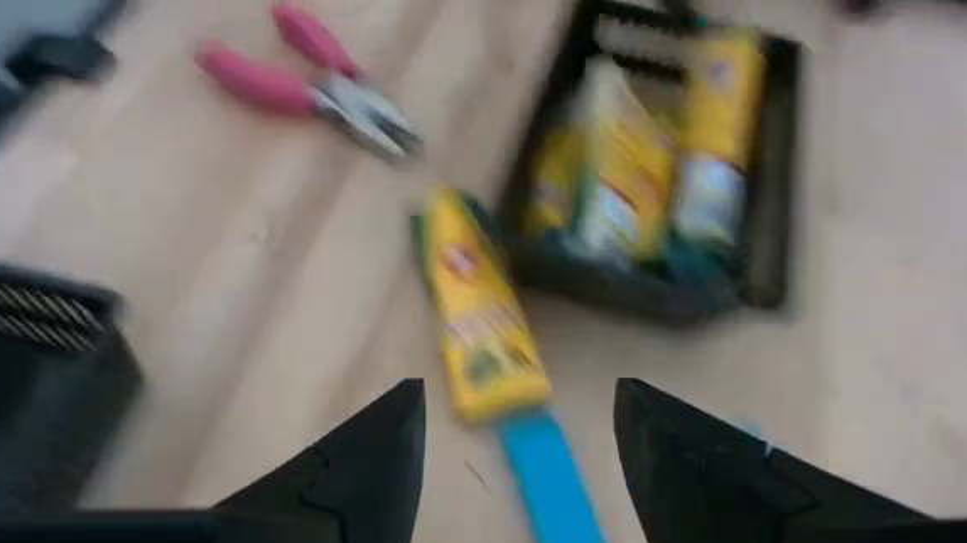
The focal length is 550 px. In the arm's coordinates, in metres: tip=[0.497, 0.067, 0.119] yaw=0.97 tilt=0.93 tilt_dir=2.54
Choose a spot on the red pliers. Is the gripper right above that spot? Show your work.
Red pliers: at (338, 98)
Going straight down, the gripper lands at: (491, 514)
Error right in the image ≈ -0.076 m
Error up in the image ≈ 0.194 m
Image right, in the arm's axes = (cos(yaw), sin(yaw)) = (cos(0.97), sin(0.97)) = (0.565, 0.825)
Image up, in the arm's axes = (-sin(yaw), cos(yaw)) = (-0.825, 0.565)
Move = error right · image right + error up · image up = -0.076 · (0.565, 0.825) + 0.194 · (-0.825, 0.565) = (-0.203, 0.047) m
Goal = tip + move = (0.497, 0.067) + (-0.203, 0.047) = (0.294, 0.114) m
Distance to move = √((-0.203)² + 0.047²) = 0.208 m
Lined up (within 0.02 m)? 0.208 ≥ 0.02, so no
